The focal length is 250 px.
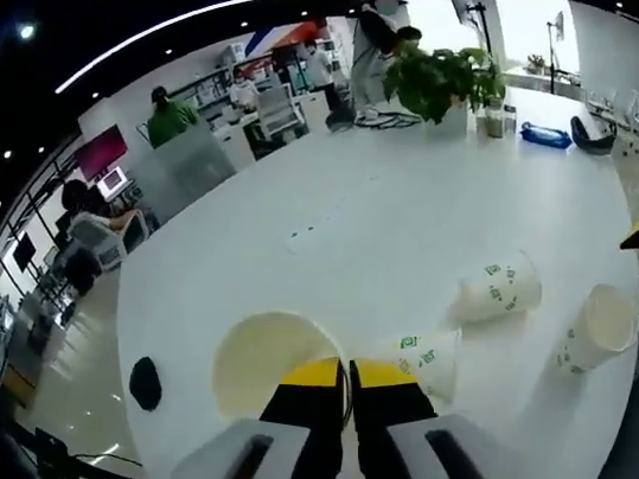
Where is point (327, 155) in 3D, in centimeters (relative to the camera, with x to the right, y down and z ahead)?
(2.2, -25.9, 75.1)

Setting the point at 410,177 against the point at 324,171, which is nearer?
the point at 410,177

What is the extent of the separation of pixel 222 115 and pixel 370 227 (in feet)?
15.346

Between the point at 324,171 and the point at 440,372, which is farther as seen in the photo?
the point at 324,171

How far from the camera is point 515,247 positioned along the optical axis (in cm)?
29.2

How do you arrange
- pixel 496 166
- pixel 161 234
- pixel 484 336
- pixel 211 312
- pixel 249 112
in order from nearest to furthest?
pixel 484 336 → pixel 211 312 → pixel 496 166 → pixel 161 234 → pixel 249 112

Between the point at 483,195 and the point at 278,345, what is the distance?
17.75 inches

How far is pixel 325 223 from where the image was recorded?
18.82 inches

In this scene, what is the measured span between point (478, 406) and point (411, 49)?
0.862m

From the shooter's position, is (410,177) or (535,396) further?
(410,177)

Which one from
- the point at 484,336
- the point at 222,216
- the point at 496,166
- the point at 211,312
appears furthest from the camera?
the point at 222,216

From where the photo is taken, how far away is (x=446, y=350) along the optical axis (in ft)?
0.574

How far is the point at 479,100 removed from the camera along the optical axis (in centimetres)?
54.8

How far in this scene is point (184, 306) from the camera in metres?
0.423

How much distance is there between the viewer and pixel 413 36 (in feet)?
5.327

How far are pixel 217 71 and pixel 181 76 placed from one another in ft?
2.301

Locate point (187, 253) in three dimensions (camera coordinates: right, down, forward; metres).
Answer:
(-0.333, 0.033, 0.570)

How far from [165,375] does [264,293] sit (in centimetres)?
23.1

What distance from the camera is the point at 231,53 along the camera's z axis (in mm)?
3540

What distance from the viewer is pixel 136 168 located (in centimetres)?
89.0

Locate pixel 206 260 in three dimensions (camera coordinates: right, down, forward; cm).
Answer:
(-24.9, 4.4, 51.2)

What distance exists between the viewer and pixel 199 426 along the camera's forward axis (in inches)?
9.26

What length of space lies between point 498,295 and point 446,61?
651mm
